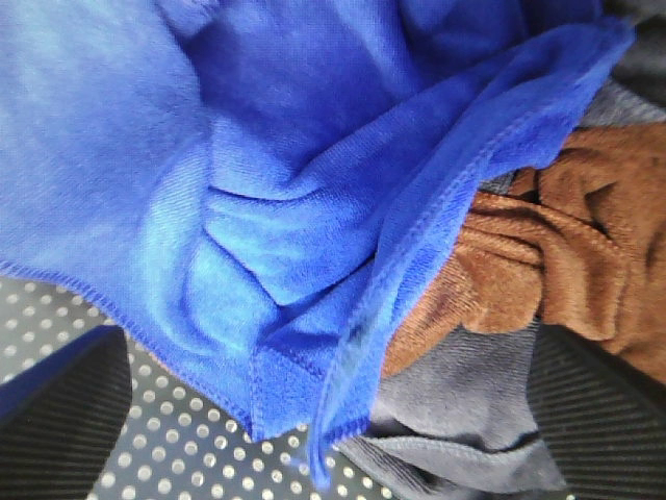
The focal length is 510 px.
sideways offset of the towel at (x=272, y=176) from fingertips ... 2.0 centimetres left.
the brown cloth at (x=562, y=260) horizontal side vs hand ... Right.
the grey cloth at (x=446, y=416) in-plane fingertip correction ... 5.0 centimetres right and 7.9 centimetres down.
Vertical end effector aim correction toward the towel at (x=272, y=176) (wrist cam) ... Up.
